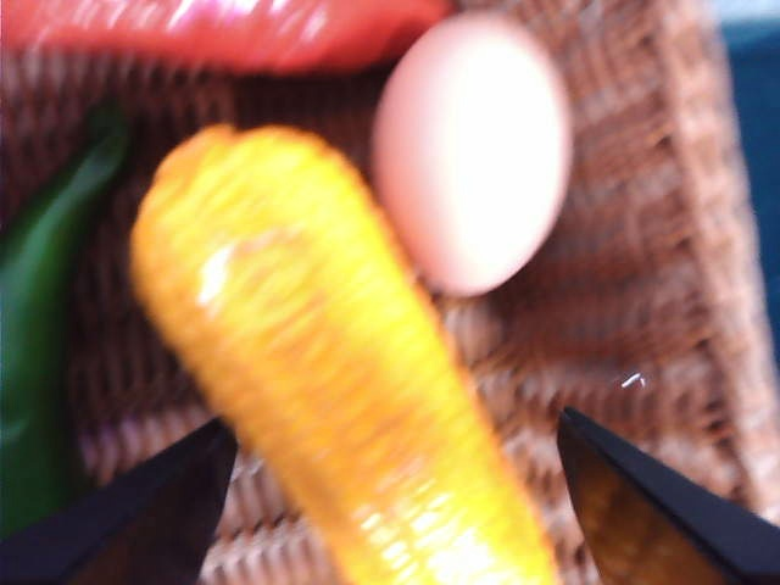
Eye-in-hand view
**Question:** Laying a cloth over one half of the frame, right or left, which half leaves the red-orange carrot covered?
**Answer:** left

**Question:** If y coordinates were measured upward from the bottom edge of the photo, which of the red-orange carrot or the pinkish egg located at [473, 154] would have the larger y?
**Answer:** the red-orange carrot

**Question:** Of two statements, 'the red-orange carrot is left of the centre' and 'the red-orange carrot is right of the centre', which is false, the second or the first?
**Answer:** the second

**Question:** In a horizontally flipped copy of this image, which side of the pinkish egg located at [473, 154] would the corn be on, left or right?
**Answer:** right

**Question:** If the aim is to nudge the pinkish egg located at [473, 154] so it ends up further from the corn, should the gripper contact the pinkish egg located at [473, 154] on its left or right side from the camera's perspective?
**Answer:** left

